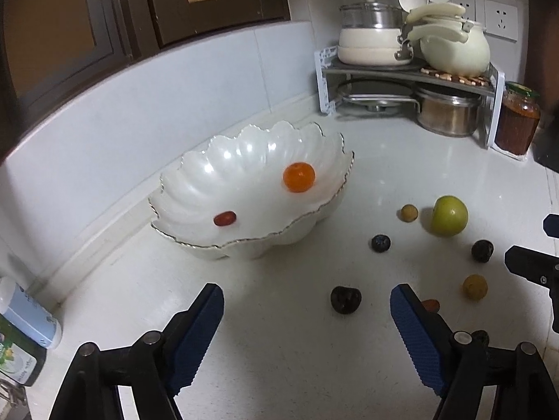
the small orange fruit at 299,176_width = 45 mm
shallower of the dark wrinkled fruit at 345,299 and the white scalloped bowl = the dark wrinkled fruit
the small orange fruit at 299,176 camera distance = 350 mm
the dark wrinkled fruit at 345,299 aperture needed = 28 mm
